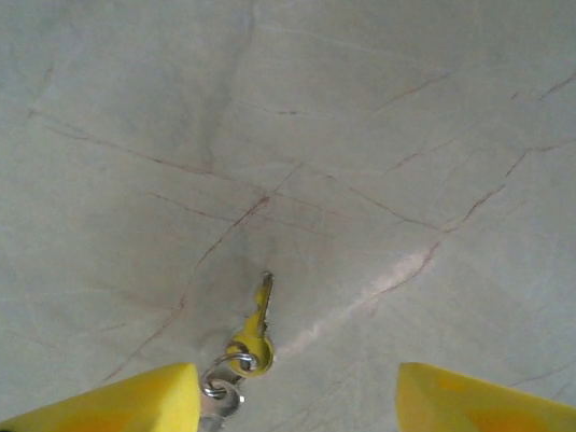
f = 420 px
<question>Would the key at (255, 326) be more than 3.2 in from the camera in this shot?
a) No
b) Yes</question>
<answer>b</answer>
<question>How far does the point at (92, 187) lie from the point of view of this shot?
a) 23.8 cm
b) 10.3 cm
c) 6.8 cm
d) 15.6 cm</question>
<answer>b</answer>
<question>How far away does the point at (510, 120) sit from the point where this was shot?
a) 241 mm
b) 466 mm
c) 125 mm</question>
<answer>c</answer>
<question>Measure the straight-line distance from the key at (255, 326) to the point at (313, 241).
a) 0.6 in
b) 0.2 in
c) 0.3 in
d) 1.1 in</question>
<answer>d</answer>
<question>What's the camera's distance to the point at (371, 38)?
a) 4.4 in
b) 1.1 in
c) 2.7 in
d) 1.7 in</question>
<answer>a</answer>
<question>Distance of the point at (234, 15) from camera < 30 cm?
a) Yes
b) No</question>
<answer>a</answer>
